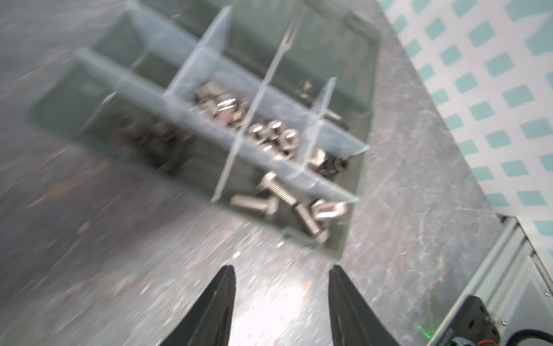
Q: The threaded screw at column 263, row 206 is on the left or the right of the end effector? Tell me briefly.
A: Confirmed: left.
Q: How far is the threaded screw at column 263, row 206 in front of your fingers, counting only the direction they point? Answer in a sentence.
A: I'd say 11.6 cm.
